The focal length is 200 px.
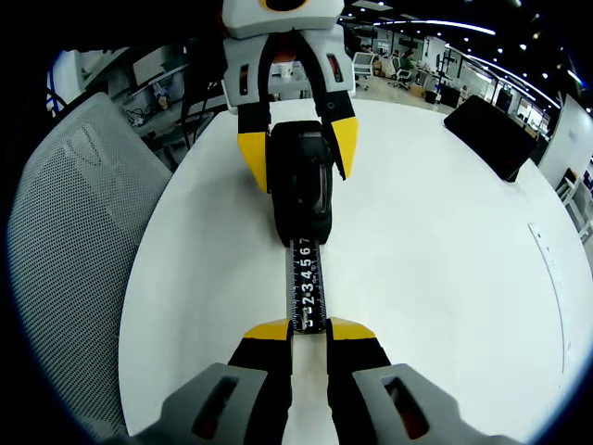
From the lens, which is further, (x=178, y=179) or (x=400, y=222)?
(x=178, y=179)

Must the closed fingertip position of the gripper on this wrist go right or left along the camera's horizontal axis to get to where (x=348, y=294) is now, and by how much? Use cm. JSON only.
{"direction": "right", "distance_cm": 2.9}

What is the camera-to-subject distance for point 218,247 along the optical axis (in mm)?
168

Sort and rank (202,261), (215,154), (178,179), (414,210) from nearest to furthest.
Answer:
(202,261) → (414,210) → (178,179) → (215,154)

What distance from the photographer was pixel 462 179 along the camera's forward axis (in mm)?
224

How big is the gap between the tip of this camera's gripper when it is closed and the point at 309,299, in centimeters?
1.3

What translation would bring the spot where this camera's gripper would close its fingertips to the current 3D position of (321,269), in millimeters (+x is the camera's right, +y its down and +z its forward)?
(9, -31, 16)

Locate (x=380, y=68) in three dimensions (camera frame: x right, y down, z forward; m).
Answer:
(1.889, -3.957, 3.405)

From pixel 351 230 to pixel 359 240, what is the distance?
0.012m

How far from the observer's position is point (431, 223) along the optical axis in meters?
0.175

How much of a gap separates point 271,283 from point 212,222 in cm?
9.3

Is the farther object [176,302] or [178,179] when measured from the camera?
[178,179]

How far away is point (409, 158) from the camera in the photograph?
249 mm

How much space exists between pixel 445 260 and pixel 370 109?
37.5 centimetres

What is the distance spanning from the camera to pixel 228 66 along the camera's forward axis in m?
0.098

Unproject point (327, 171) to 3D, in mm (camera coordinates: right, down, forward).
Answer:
(15, -37, 125)

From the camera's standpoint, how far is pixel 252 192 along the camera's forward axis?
210 mm

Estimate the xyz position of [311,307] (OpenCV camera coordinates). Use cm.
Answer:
(0.5, 5.4, 12.7)

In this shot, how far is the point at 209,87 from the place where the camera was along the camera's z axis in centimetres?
70.6

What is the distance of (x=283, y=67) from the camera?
80.1cm

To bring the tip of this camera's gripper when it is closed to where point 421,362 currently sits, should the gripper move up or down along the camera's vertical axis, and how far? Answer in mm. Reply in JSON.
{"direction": "down", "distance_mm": 37}

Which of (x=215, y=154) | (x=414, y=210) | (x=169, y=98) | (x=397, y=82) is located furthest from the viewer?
(x=397, y=82)

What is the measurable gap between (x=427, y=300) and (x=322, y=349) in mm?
92

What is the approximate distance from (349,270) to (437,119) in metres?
0.526

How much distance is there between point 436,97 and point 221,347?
496.4cm

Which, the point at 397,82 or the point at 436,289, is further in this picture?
the point at 397,82

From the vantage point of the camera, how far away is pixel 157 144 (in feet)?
3.549
